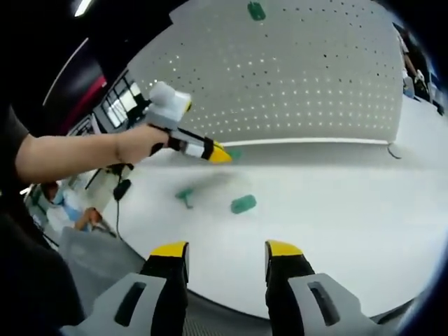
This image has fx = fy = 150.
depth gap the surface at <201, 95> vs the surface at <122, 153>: 128 mm
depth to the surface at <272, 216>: 228 mm
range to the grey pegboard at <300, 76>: 220 mm
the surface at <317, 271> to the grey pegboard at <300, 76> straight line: 332 mm
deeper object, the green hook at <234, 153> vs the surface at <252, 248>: The green hook at <234, 153>
